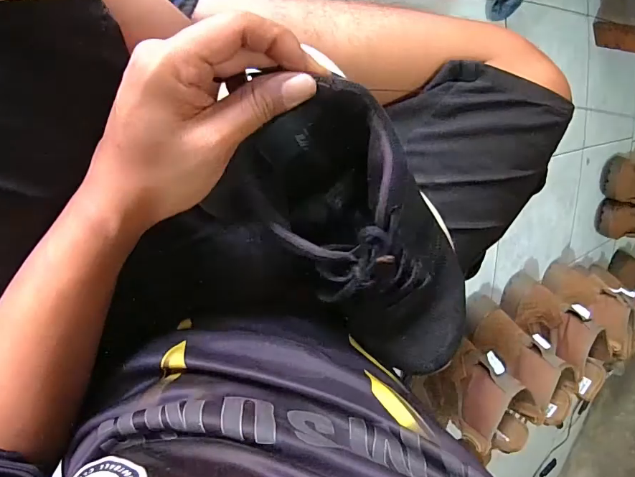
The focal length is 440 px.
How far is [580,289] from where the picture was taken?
0.849 metres

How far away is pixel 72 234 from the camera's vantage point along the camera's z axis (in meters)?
0.209

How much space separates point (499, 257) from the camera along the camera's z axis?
0.807 m

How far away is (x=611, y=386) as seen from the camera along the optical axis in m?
1.584

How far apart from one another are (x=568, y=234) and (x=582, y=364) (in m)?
0.384

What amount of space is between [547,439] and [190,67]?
73.44 inches

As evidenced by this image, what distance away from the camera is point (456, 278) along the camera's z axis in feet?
1.117

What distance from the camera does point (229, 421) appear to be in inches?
7.89

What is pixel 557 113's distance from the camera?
1.132 feet

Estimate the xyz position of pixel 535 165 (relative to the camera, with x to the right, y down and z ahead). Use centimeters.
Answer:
(20.2, -7.2, 37.5)

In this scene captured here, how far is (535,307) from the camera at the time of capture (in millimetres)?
776

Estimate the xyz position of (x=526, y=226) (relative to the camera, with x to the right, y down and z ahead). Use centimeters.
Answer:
(41.6, -3.2, 81.7)

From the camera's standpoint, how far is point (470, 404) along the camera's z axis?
59.8 centimetres

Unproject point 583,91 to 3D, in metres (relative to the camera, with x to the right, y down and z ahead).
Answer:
(0.580, -0.340, 0.814)

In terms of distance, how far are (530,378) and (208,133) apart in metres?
0.665

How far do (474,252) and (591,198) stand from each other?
769mm
